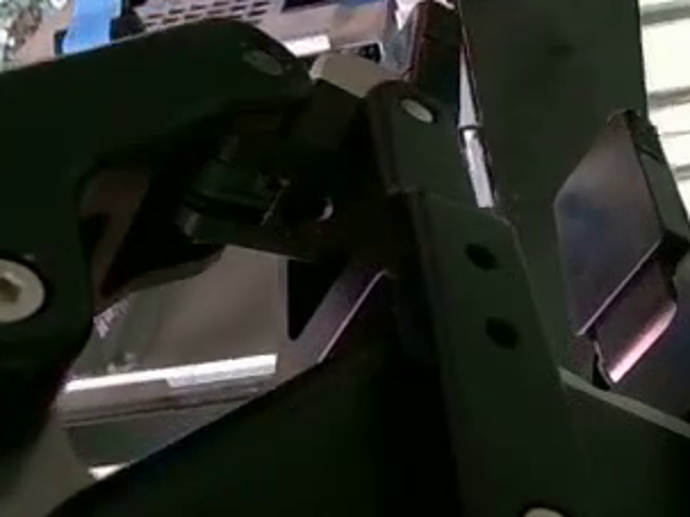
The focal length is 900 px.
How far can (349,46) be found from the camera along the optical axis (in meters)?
0.212

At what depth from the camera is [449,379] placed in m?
0.077

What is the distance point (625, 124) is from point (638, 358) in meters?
0.044

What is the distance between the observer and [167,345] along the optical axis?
28.5 cm

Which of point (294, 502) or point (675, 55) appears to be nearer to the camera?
point (294, 502)

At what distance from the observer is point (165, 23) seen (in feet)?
0.817

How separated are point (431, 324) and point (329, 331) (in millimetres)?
25

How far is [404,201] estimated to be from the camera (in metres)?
0.097

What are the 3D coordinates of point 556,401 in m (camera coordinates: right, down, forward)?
(0.019, 0.012, 0.078)

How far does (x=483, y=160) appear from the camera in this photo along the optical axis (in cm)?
20.2

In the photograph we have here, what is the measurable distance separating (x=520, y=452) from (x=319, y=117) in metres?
0.056

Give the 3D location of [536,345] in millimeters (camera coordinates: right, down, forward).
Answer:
(18, 8, 84)

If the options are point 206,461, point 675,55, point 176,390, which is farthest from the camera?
point 675,55

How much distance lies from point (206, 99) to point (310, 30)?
0.409ft

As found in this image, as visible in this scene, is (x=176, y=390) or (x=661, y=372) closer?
(x=661, y=372)

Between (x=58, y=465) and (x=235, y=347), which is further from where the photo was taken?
(x=235, y=347)

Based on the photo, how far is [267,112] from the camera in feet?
0.345

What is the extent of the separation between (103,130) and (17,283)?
22 millimetres

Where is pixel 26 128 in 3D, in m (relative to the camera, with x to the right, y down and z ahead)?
(-0.029, -0.012, 0.085)

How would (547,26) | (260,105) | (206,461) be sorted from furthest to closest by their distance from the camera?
(547,26)
(260,105)
(206,461)

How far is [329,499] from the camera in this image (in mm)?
72

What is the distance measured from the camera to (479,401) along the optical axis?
0.075 m
